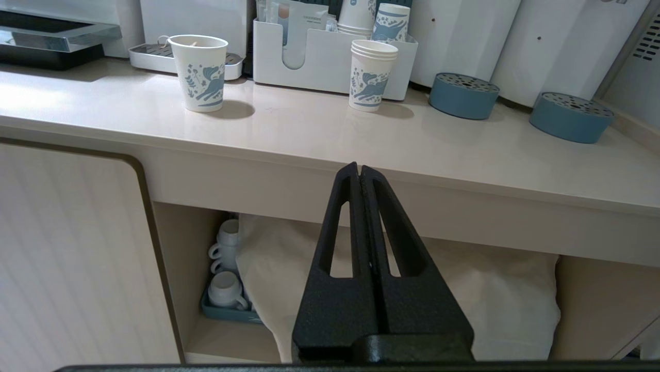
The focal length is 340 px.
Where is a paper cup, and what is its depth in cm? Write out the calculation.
Position in the image: (390, 26)
Edges: (375, 20), (407, 26)
Size in pixels = √((407 − 375)² + (26 − 20)²) = 33 px
True size ≈ 5.5 cm
Depth = focal length × true size / size in pixels = 340 × 5.5 / 33 = 56.7 cm
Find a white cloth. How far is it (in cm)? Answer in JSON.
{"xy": [498, 278], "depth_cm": 69.1}
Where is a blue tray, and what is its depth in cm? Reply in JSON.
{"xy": [216, 313], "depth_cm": 74.2}
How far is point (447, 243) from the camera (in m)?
0.734
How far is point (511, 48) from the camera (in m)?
0.673
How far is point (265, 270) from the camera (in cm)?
69.9
